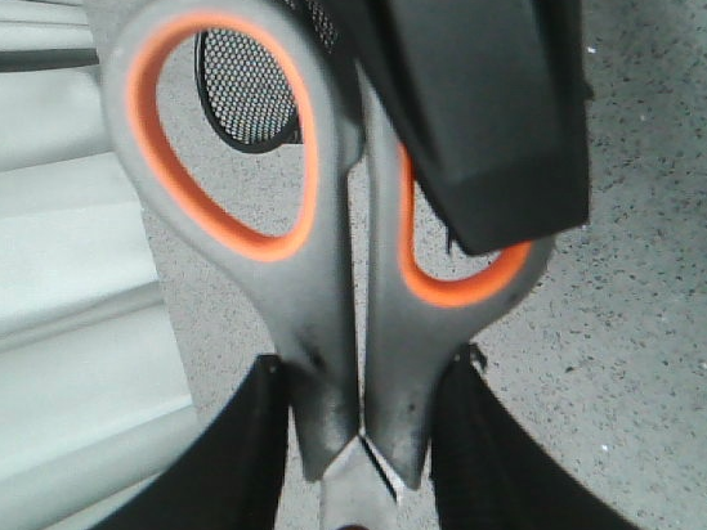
As for the spot at pixel (679, 254) and the spot at pixel (219, 277), the farther away is the spot at pixel (219, 277).
The spot at pixel (282, 112) sits 30.9 cm from the camera.
The spot at pixel (125, 296) has a depth from the camera of 56.7 cm.
Looking at the spot at pixel (434, 173) and the spot at pixel (214, 194), the one further back is the spot at pixel (214, 194).
The spot at pixel (171, 80) is at a depth of 51.8 cm.
The vector from the spot at pixel (679, 254) to the spot at pixel (171, 80) has a length of 40.6 cm.
